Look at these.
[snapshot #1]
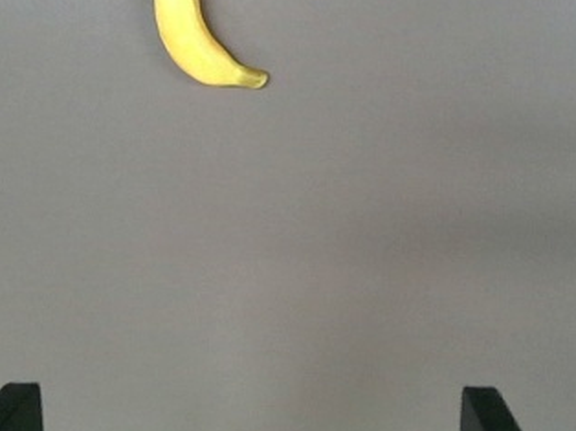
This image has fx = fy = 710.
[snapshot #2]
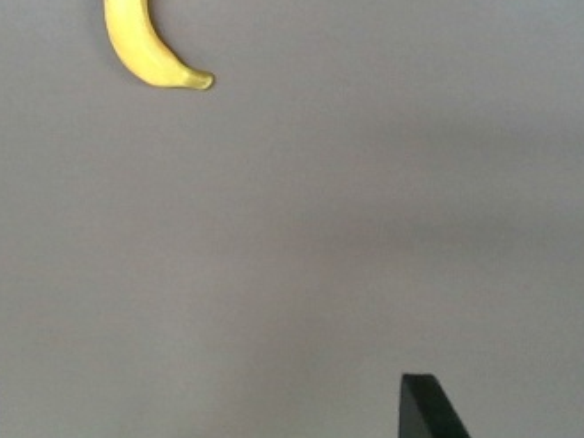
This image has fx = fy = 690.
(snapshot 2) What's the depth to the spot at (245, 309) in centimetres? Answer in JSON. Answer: {"value_cm": 70.0}
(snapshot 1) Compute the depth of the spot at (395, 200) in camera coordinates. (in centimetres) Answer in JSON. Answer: {"value_cm": 65.8}
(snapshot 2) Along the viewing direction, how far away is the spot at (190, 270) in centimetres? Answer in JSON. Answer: {"value_cm": 68.6}
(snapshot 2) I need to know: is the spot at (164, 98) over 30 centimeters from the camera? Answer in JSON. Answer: {"value": true}
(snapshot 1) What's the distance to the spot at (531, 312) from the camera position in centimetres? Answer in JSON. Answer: {"value_cm": 68.4}
